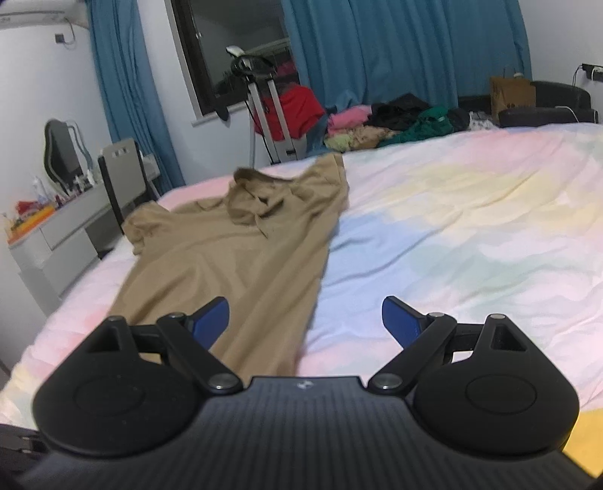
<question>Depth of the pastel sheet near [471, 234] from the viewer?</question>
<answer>roughly 33.4cm</answer>
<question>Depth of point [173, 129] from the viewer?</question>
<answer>roughly 180.1cm</answer>
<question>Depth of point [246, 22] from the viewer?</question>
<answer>roughly 148.0cm</answer>
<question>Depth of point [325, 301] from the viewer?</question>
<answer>roughly 30.3cm</answer>
